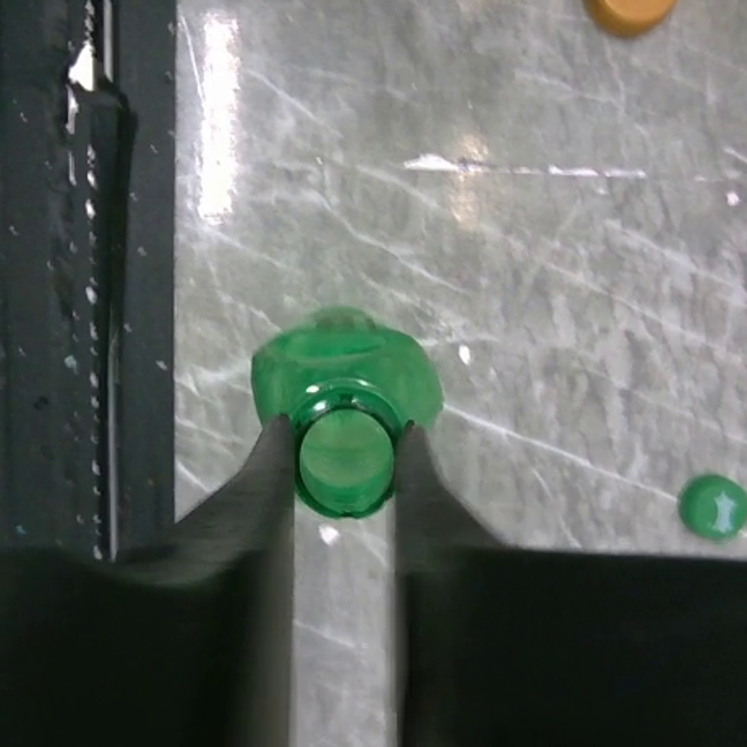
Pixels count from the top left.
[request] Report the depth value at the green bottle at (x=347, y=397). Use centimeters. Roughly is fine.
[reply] around 15cm
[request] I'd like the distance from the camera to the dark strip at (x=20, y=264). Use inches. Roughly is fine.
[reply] around 11in
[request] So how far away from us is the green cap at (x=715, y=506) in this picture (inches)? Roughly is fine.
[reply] around 12in
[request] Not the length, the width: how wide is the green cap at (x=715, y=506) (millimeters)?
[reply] around 31mm
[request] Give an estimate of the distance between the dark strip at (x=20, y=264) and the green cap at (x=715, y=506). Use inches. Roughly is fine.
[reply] around 13in
